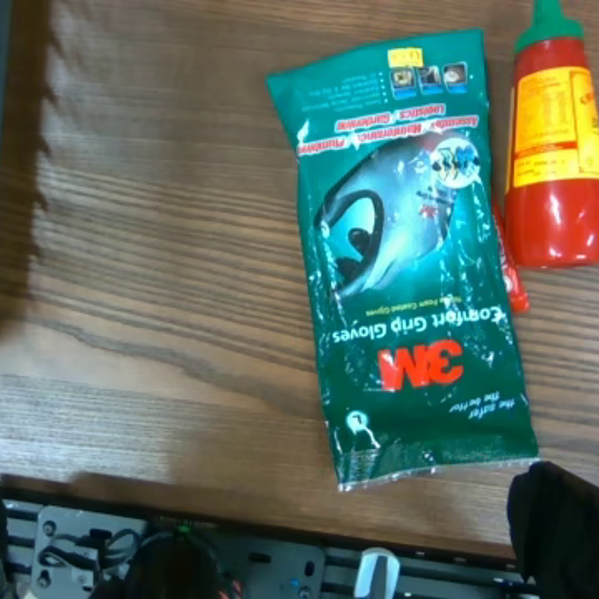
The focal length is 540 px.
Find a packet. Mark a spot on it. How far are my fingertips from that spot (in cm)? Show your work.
Where the fingertips would meet: pixel (261, 491), depth ≈ 9.5 cm
Packet: pixel (385, 107), depth ≈ 34.0 cm
Forward = object depth - fingertip depth = 34.0 - 9.5 = 24.5 cm
Right of the fingertips ≈ 7.6 cm
Down from the fingertips ≈ -15.5 cm
Straight-line distance = √(forward² + right² + down²) = √(24.5² + 7.6² + (-15.5)²) = 30.0 cm
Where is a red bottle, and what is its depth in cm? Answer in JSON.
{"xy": [558, 197], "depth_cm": 32.3}
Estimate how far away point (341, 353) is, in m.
0.37
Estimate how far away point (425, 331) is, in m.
0.37
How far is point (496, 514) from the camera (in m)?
0.39
